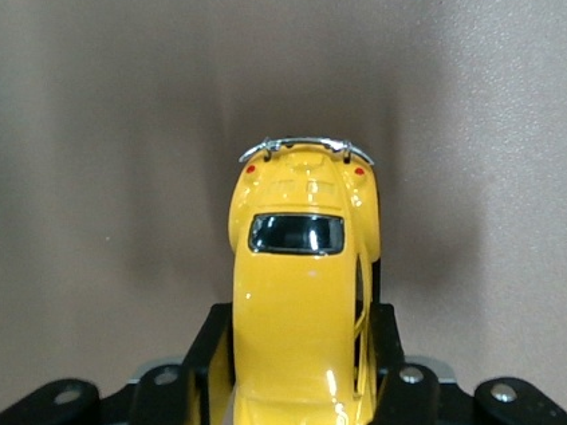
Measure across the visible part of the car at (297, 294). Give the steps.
Real size ≈ 4.1 cm
Opposite edges: (233, 294), (375, 294)
Size in the image = 375 − 233 = 142 px
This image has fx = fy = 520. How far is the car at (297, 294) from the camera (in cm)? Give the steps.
Distance from the camera = focal length × real size / size in the image = 520 × 4.1 / 142 = 15.0 cm
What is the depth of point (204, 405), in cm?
12.3
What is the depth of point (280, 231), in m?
0.141
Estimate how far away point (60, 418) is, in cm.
10.1
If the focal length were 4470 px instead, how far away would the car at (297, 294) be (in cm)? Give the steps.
Distance from the camera = focal length × real size / size in the image = 4470 × 4.1 / 142 = 129.1 cm
